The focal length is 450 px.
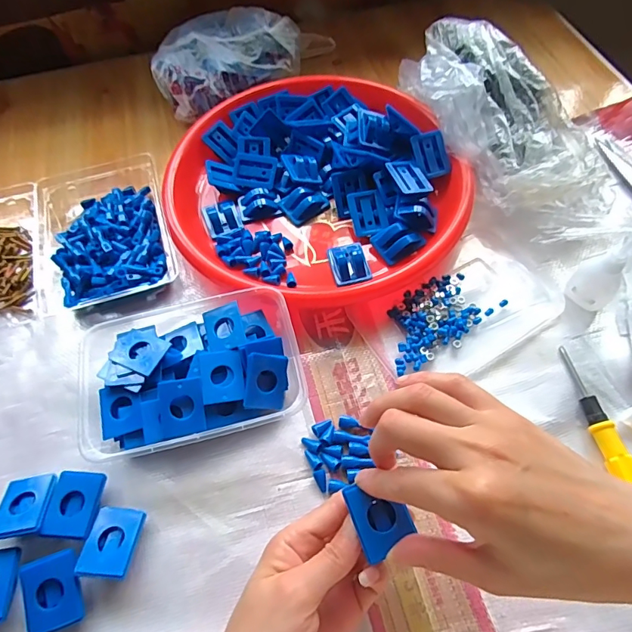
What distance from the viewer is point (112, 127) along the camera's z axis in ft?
1.811

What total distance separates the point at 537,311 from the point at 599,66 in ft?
1.256

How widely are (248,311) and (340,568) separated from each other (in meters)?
0.206

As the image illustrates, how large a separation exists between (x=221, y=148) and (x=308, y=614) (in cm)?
44.4

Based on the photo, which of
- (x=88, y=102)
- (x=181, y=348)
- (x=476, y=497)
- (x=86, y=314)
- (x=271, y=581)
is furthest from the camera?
(x=88, y=102)

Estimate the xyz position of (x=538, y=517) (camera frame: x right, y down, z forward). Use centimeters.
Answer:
(9.9, 8.9, 19.9)

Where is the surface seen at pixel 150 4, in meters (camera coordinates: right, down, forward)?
(-0.225, -0.422, 0.606)

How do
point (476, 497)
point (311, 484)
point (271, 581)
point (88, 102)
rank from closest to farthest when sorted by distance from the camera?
1. point (476, 497)
2. point (271, 581)
3. point (311, 484)
4. point (88, 102)

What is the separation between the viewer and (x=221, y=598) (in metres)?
0.301

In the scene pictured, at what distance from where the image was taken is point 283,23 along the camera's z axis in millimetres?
548

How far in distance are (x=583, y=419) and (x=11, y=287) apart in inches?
20.24

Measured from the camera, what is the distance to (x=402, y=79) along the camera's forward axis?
0.509m

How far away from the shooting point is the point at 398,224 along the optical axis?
423mm

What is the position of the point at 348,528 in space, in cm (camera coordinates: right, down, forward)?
(2.0, 13.0, 27.3)

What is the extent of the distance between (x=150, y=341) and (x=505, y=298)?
30.9 cm

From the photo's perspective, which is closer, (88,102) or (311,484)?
(311,484)

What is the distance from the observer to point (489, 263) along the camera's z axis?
41.9cm

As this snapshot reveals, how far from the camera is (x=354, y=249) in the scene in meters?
0.413

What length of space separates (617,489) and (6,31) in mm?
809

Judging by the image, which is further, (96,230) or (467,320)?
(96,230)

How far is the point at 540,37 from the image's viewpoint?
0.608 m

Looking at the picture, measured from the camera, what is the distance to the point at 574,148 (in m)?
0.427
